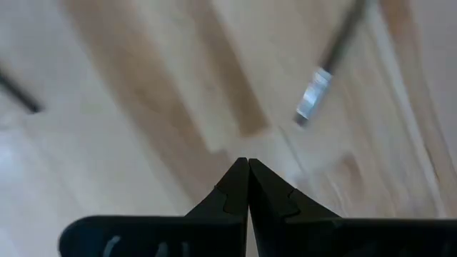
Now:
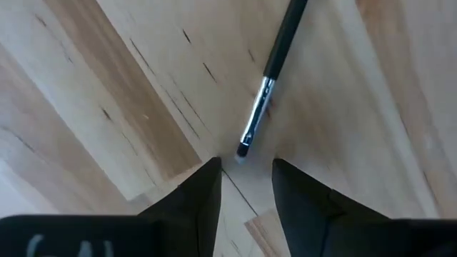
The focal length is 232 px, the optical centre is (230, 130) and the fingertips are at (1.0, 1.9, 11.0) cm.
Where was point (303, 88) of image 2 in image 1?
[347, 81]
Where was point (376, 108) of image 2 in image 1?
[395, 97]
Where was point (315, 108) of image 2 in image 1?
[354, 94]
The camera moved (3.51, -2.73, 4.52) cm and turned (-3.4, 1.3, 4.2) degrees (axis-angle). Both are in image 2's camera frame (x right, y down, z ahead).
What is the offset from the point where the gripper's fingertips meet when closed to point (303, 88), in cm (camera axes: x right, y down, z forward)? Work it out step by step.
Match in image 1: (347, 81)
Lens distortion: small
Corrected for the turn = (347, 81) rotated by (3.4, -1.3, -4.2) degrees = (338, 59)
Disparity in x = 338 - 303 = 35 px
Pixels from centre = 338 - 230 = 108 px
Depth = (focal length * move right - pixels from centre * move ahead) / disparity = (232 * 3.51 - 108 * 4.52) / 35 = (814.32 - 488.16) / 35 = 326.16 / 35 = 9.3 cm
Right of the camera = (x - centre x) * depth / focal length = (303 - 230) * 9.3 / 232 = 2.9 cm
Down from the camera = (y - centre y) * depth / focal length = (88 - 130) * 9.3 / 232 = -1.7 cm
Offset = (right, down, depth) - fingertips = (2.9, -1.7, 9.3) - (1.0, 1.9, 11.0) = (1.9, -3.6, -1.7) cm
Would the fingertips close on that exact spot? no
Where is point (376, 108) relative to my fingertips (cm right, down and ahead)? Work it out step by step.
Match in image 1: (395, 97)
Lens distortion: small
Corrected for the turn = (395, 97) rotated by (3.4, -1.3, -4.2) degrees = (386, 72)
Disparity in y = 72 - 108 = -36 px
Pixels from centre = 72 - 130 = -58 px
Depth = (focal length * move down - pixels from centre * move ahead) / disparity = (232 * (-2.73) - (-58) * 4.52) / (-36) = (-633.36 - (-262.16)) / (-36) = -371.2 / (-36) = 10.3 cm
Right of the camera = (x - centre x) * depth / focal length = (376 - 230) * 10.3 / 232 = 6.5 cm
Down from the camera = (y - centre y) * depth / focal length = (108 - 130) * 10.3 / 232 = -1.0 cm
Offset = (right, down, depth) - fingertips = (6.5, -1.0, 10.3) - (1.0, 1.9, 11.0) = (5.5, -2.9, -0.7) cm
Would the fingertips close on that exact spot? no
